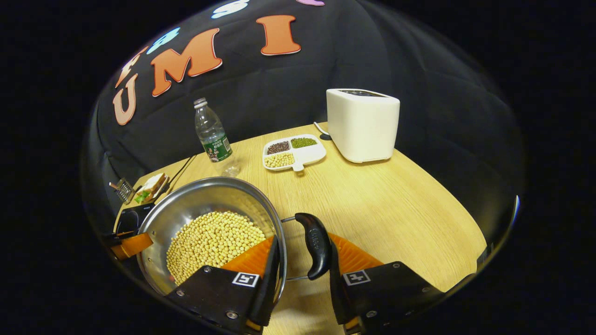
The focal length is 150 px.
Going straight from the surface at column 236, row 79 to the surface at column 212, row 124 covers 344 millimetres.
The picture puts the surface at column 345, row 172 at a depth of 289 millimetres.
The surface at column 379, row 244 and the surface at column 220, row 232 are 225 millimetres apart.
The surface at column 212, row 124 is farther from the camera than the surface at column 220, row 232 by 78 millimetres.
In camera coordinates, the surface at column 379, row 244 has a depth of 154 millimetres.
As for the surface at column 250, row 199 and the surface at column 236, row 79, the farther away is the surface at column 236, row 79.
The estimated depth of the surface at column 253, row 110 from the camera is 535 millimetres.
As the crow flies, the surface at column 250, row 199 to the surface at column 253, row 110 is 491 millimetres.
